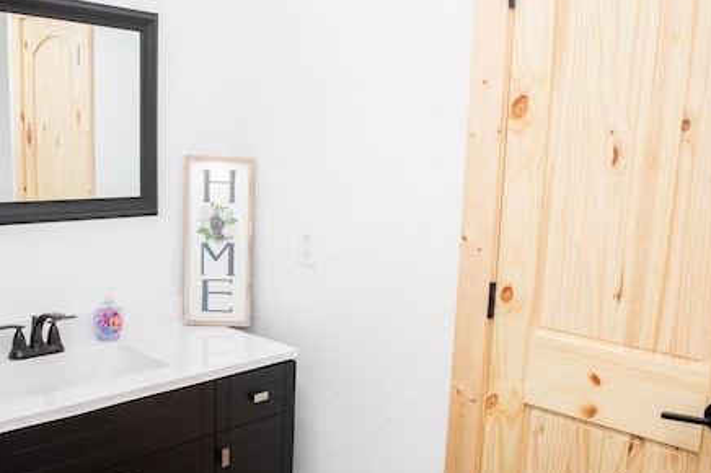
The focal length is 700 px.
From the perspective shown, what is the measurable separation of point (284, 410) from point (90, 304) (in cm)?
70

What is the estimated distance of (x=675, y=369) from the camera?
160cm

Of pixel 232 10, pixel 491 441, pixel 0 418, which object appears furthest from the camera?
pixel 232 10

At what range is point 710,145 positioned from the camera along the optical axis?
1.54m

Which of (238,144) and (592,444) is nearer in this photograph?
(592,444)

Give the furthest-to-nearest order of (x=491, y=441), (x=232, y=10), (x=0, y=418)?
(x=232, y=10) → (x=491, y=441) → (x=0, y=418)

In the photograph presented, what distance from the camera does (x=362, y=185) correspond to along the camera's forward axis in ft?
7.06

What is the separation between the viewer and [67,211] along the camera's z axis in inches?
81.0

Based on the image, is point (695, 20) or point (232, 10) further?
point (232, 10)

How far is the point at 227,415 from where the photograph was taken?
78.4 inches

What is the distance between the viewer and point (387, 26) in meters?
2.06

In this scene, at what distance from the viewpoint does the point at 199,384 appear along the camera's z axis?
191 centimetres

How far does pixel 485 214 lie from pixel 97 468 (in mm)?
1178

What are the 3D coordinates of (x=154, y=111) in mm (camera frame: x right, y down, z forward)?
(-651, -403, 2250)

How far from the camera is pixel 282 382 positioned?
2.16 m

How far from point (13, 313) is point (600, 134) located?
1654 millimetres

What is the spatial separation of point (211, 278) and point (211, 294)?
56 mm

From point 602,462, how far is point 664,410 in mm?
208

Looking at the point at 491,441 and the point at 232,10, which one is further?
the point at 232,10

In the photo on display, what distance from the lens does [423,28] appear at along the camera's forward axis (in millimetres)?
1984

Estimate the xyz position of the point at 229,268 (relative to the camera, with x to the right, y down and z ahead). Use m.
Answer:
(-0.44, 0.11, 2.39)

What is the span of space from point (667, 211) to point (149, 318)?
5.22 ft

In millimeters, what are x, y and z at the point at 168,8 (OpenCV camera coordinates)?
(-614, -746, 2306)
